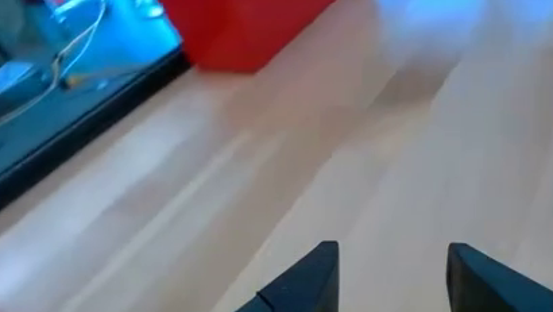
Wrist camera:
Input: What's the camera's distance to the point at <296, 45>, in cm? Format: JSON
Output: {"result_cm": 50}
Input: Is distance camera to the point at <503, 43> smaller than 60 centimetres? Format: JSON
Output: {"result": true}
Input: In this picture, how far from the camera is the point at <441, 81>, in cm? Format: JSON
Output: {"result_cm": 36}
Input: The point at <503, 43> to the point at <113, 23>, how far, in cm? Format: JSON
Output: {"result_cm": 423}
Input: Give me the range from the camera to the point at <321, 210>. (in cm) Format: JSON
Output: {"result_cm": 28}
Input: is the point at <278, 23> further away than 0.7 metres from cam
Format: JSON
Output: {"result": false}
